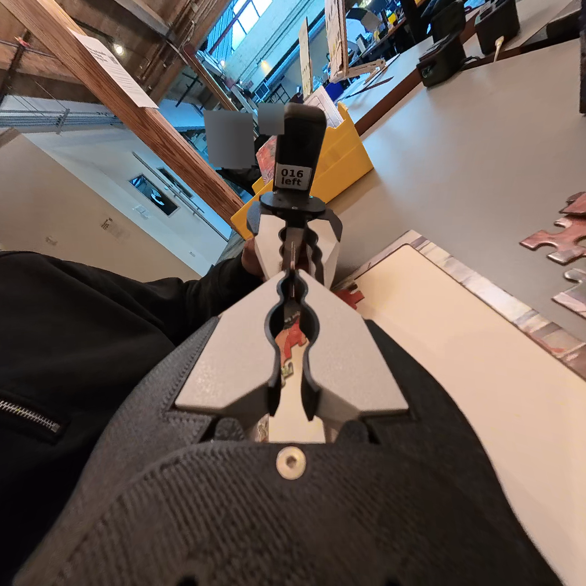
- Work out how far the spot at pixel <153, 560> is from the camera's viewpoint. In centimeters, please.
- About 3.8 centimeters.
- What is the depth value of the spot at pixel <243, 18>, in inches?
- Estimated at 193.6 inches.
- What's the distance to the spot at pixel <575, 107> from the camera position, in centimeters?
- Depth: 20.8 centimeters.
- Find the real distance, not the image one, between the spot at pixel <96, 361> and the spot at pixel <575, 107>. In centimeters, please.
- About 50.8 centimeters.
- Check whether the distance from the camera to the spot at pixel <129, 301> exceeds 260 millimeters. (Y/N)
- Y
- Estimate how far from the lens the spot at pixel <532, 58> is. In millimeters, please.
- Around 308 millimeters.
